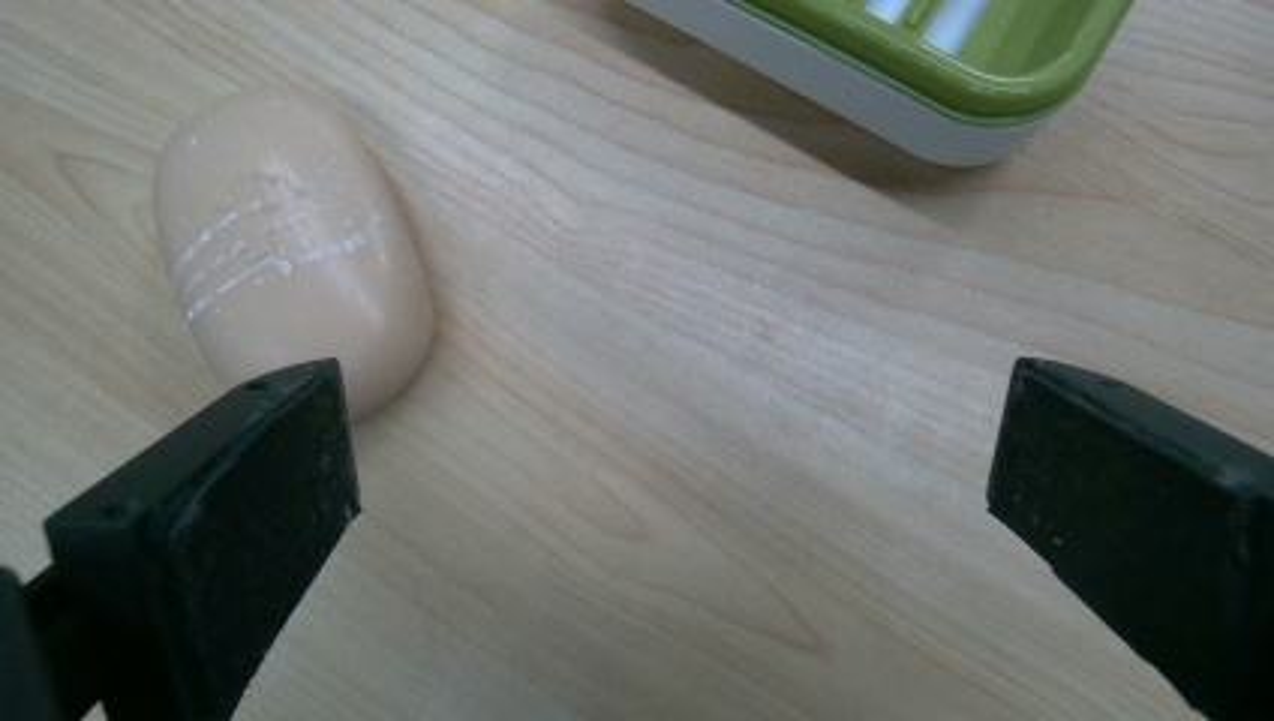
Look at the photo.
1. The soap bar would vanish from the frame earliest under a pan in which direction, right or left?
Right
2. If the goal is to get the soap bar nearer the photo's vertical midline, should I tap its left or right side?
Left
